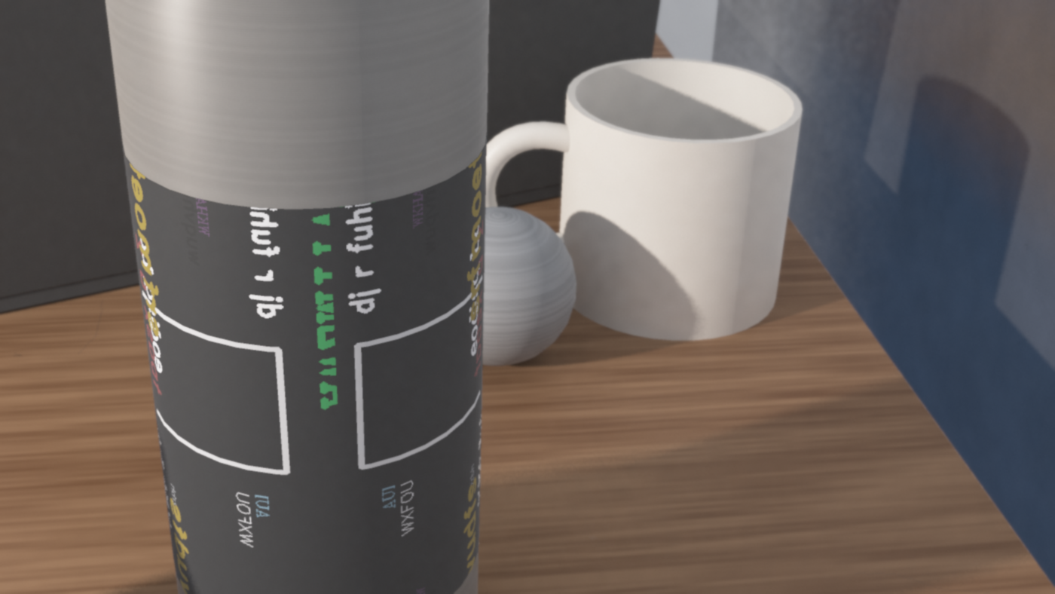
Prompt: Please compute the straight-line distance between the surface at (x=255, y=421) and the mug at (x=670, y=199). (Unit: inches) Reply in plain English.
Response: The mug at (x=670, y=199) lies at a distance from the surface at (x=255, y=421) of about 9.3 inches.

Prompt: How far from the camera would you say the mug at (x=670, y=199) is? (Unit: inches) Reply in plain English.
Response: From the lens, the mug at (x=670, y=199) is about 18.9 inches away.

Prompt: Is distance camera to the surface at (x=977, y=249) smaller than 12 inches?
Response: Nope

Prompt: For this image, is the surface at (x=640, y=178) less than 8 inches away from the camera?
Response: Nope

Prompt: Which object, the surface at (x=102, y=207) or the surface at (x=309, y=519), has more distance to the camera? Reply in plain English.
Response: Comparing the surface at (x=102, y=207) with the surface at (x=309, y=519), the object at greater depth is the surface at (x=102, y=207).

Prompt: Determine whether the surface at (x=376, y=476) is positioned at a distance of less than 20 inches from the camera.
Response: Yep

